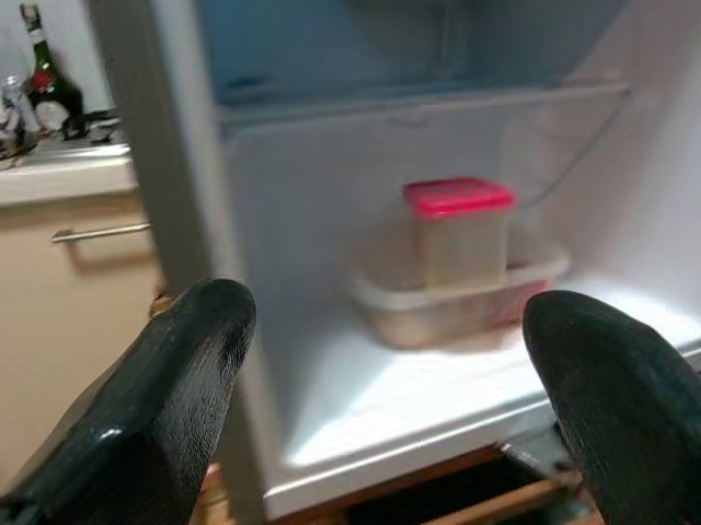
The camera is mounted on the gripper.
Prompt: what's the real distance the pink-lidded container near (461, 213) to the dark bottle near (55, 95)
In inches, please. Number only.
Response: 36.7

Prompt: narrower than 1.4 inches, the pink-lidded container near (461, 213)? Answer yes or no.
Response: no

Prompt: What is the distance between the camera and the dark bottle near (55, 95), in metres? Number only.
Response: 0.877

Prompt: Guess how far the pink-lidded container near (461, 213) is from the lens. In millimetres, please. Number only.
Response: 296

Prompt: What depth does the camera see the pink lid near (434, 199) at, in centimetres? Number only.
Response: 30.5

